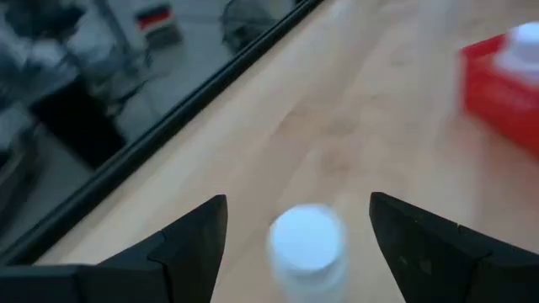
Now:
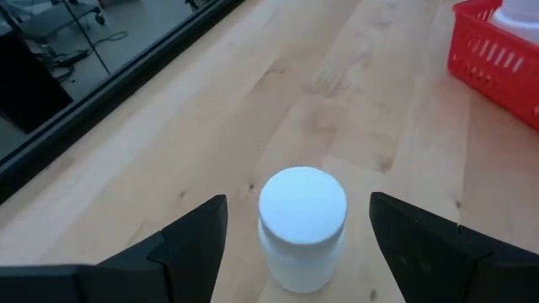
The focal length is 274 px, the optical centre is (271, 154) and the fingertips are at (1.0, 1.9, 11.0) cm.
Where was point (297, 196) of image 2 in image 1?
[302, 231]
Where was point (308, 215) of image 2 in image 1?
[311, 247]
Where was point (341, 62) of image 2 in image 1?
[358, 102]
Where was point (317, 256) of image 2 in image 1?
[321, 282]
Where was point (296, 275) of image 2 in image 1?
[308, 298]
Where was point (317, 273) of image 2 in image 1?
[325, 298]
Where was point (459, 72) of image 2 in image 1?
[470, 111]
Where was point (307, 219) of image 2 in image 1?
[311, 249]
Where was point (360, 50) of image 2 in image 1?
[377, 89]
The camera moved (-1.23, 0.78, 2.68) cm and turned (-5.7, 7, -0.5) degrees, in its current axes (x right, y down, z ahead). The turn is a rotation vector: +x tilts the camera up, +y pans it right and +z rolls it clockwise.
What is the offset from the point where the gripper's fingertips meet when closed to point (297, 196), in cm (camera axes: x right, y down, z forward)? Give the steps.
In image 1: (302, 231)
Lens distortion: small
Without the rotation = (302, 231) rotated by (5.7, -7, 0.5) degrees = (268, 202)
Disparity in x = 268 - 297 = -29 px
Pixels from centre = 268 - 271 = -3 px
Depth = (focal length * move right - pixels from centre * move ahead) / disparity = (274 * (-1.23) - (-3) * 2.68) / (-29) = (-337.02 - (-8.04)) / (-29) = -328.98 / (-29) = 11.3 cm
Right of the camera = (x - centre x) * depth / focal length = (297 - 271) * 11.3 / 274 = 1.1 cm
Down from the camera = (y - centre y) * depth / focal length = (196 - 154) * 11.3 / 274 = 1.7 cm
From the fingertips = (right, down, depth) - fingertips = (1.1, 1.7, 11.3) - (1.0, 1.9, 11.0) = (0.1, -0.2, 0.3) cm
Between the fingers? yes
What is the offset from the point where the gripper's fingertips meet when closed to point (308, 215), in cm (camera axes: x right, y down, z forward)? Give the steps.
In image 1: (311, 247)
Lens distortion: small
Without the rotation = (311, 247) rotated by (5.7, -7, 0.5) degrees = (276, 217)
Disparity in x = 276 - 308 = -32 px
Pixels from centre = 276 - 271 = 5 px
Depth = (focal length * move right - pixels from centre * move ahead) / disparity = (274 * (-1.23) - 5 * 2.68) / (-32) = (-337.02 - 13.4) / (-32) = -350.42 / (-32) = 11.0 cm
Right of the camera = (x - centre x) * depth / focal length = (308 - 271) * 11.0 / 274 = 1.5 cm
Down from the camera = (y - centre y) * depth / focal length = (215 - 154) * 11.0 / 274 = 2.4 cm
From the fingertips = (right, down, depth) - fingertips = (1.5, 2.4, 11.0) - (1.0, 1.9, 11.0) = (0.5, 0.5, 0.0) cm
Between the fingers? yes
